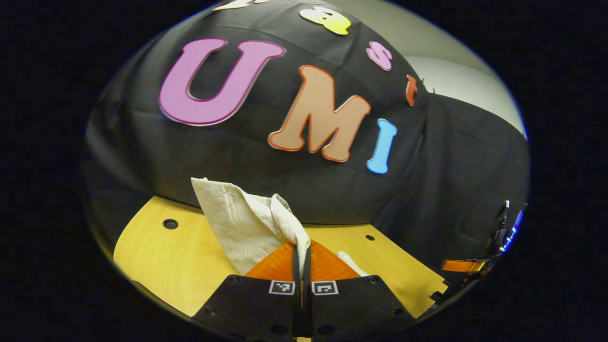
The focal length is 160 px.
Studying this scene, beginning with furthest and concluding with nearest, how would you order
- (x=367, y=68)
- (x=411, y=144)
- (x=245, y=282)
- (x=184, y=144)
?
(x=411, y=144) > (x=367, y=68) > (x=184, y=144) > (x=245, y=282)

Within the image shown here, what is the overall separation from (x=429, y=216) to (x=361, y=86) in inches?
36.78

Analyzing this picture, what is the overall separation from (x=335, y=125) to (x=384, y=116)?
257mm

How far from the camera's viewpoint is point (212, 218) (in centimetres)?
16.1

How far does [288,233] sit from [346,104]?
46.8 cm

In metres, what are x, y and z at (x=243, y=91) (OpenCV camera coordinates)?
(-0.150, -0.230, 0.306)

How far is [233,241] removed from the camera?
16.9cm

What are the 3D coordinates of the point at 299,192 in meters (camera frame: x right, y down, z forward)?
(-0.014, 0.071, 0.498)

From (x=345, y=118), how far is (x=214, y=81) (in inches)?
16.00

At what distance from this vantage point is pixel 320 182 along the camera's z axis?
0.509 meters

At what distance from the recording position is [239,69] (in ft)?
0.886

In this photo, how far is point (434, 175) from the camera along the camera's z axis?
0.711 m

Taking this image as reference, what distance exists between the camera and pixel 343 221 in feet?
2.061

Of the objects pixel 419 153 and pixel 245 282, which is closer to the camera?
pixel 245 282

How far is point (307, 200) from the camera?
1.691 feet

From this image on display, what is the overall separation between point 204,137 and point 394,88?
0.776 meters

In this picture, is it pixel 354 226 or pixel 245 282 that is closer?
pixel 245 282

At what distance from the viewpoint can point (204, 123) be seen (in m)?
0.310

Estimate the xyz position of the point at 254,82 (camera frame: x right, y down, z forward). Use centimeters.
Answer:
(-12.4, -25.9, 30.4)

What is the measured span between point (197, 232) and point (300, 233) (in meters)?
0.416

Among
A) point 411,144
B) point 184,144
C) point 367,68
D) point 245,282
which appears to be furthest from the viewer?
point 411,144

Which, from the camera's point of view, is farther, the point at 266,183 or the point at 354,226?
the point at 354,226

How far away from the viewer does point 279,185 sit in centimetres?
46.7
